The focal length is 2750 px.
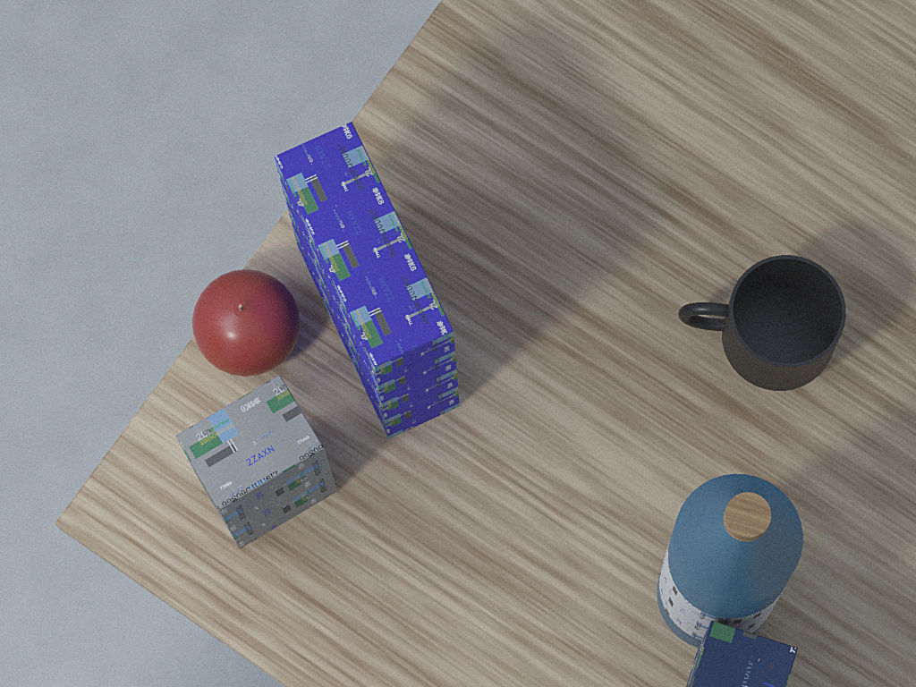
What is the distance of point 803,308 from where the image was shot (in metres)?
2.151

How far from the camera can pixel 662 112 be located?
219.8 cm

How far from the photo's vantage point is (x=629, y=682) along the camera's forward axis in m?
2.084

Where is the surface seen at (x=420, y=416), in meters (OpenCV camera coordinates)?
(-0.029, 0.056, 2.112)

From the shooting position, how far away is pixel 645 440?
83.89 inches

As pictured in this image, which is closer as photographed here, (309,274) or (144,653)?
(309,274)

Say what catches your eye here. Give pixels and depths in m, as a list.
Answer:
- box [258, 461]: 1.973 m

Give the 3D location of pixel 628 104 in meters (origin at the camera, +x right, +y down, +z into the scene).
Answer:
(0.136, -0.191, 2.201)

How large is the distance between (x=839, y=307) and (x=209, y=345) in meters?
0.480

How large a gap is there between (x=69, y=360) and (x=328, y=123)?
380 mm

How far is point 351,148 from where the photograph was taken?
1953 millimetres

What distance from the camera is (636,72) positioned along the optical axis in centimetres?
220.7

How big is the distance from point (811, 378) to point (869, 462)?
78mm

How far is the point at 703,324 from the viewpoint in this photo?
6.983 ft

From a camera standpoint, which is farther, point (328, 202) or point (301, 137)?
point (301, 137)

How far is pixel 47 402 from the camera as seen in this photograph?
292.0 centimetres

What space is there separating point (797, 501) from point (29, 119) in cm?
120.3

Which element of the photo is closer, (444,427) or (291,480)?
(291,480)
